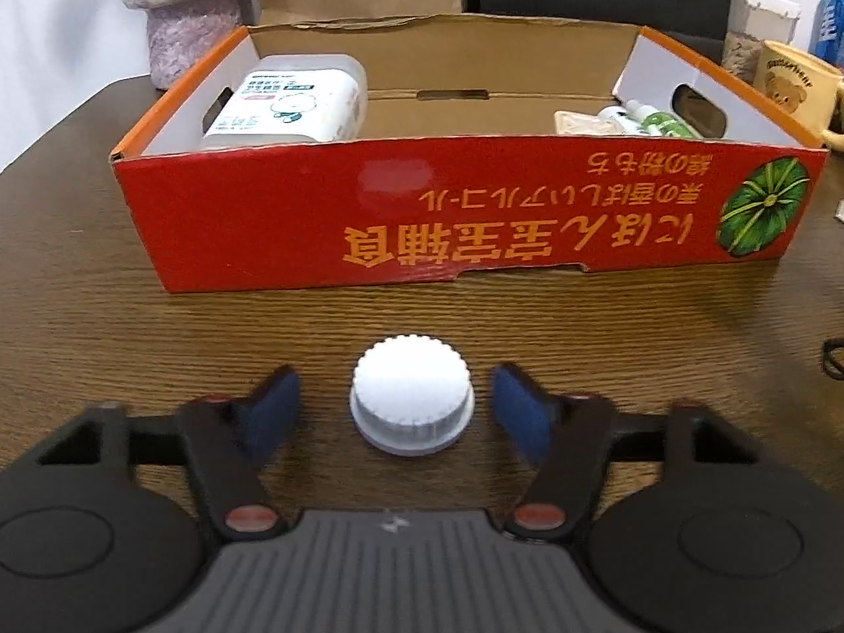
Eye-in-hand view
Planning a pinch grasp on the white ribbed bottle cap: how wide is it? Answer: Close to 3.9cm.
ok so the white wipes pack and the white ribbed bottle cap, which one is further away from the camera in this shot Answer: The white wipes pack is more distant.
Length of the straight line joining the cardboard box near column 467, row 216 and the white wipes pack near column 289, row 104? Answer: It comes to 9.7cm.
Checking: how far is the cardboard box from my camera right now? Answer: I'd say 19.1cm.
